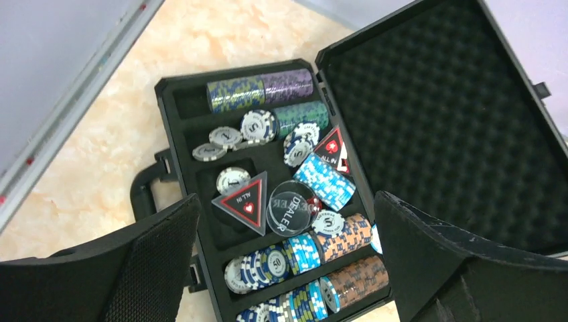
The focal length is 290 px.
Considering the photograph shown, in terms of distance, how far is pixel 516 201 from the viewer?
33.0cm

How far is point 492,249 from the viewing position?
0.273ft

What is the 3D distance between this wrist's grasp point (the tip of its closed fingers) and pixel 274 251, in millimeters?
192

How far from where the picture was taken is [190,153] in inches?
12.92

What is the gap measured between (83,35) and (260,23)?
0.254m

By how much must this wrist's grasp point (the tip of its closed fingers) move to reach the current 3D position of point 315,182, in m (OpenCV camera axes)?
(0.031, 0.005, 0.186)

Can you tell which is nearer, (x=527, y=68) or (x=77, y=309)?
(x=77, y=309)

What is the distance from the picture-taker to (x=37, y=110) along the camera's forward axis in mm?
358

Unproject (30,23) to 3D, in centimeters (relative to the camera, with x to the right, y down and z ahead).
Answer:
(-27.7, -14.7, 30.8)

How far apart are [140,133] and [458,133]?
40.0cm

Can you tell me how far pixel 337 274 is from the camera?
32.4cm

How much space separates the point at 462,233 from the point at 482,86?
0.328m

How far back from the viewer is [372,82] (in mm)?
398

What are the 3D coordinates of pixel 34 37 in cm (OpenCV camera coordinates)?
(-28.3, -13.8, 31.8)

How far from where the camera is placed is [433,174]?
363 mm

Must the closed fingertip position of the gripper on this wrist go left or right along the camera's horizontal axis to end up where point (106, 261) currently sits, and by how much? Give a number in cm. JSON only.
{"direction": "left", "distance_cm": 4.4}

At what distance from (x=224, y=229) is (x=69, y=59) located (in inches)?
12.15

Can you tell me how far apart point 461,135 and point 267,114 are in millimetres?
240

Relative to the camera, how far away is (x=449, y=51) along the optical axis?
1.193 ft

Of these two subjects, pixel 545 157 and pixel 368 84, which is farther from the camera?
pixel 368 84

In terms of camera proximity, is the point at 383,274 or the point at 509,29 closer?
the point at 383,274

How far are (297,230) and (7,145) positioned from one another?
1.145 ft

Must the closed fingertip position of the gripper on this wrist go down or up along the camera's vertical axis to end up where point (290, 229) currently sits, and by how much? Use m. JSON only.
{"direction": "down", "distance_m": 0.056}

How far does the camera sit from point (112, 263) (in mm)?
71

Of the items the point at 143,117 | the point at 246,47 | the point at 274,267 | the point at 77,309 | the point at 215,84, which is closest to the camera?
the point at 77,309

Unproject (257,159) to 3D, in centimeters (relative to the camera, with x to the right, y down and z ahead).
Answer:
(-3.7, -0.1, 34.1)

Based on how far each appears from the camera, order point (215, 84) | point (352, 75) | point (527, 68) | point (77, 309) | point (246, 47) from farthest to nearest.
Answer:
point (527, 68) > point (246, 47) > point (352, 75) > point (215, 84) > point (77, 309)
